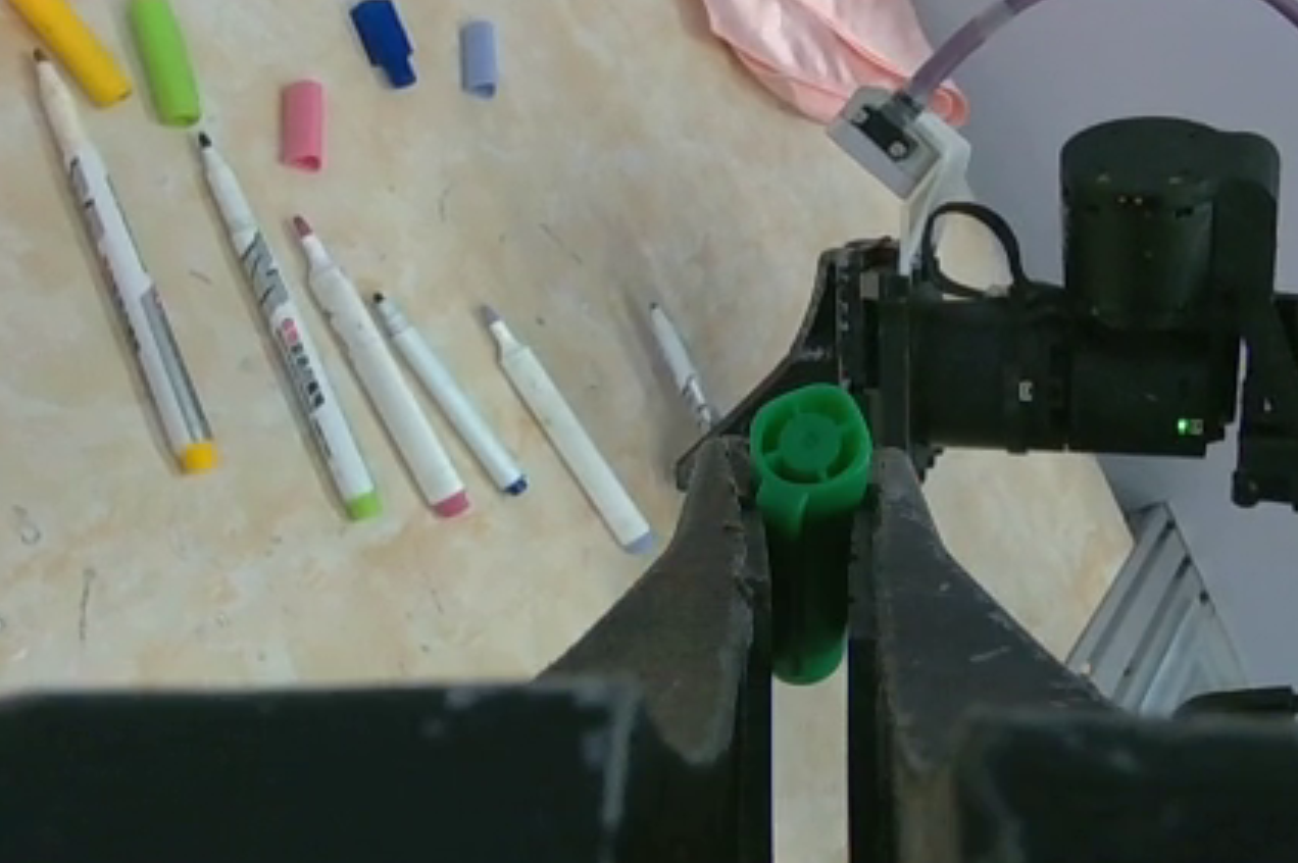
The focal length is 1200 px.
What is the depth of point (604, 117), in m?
0.542
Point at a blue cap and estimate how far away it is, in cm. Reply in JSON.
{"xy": [375, 16], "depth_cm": 44.5}
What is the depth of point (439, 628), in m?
0.396
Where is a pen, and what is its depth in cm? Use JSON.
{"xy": [136, 298], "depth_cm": 34.4}
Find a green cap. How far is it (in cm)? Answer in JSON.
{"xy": [157, 32], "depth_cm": 37.6}
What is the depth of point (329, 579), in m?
0.372
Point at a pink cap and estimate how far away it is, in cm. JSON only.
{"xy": [304, 93], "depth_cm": 41.4}
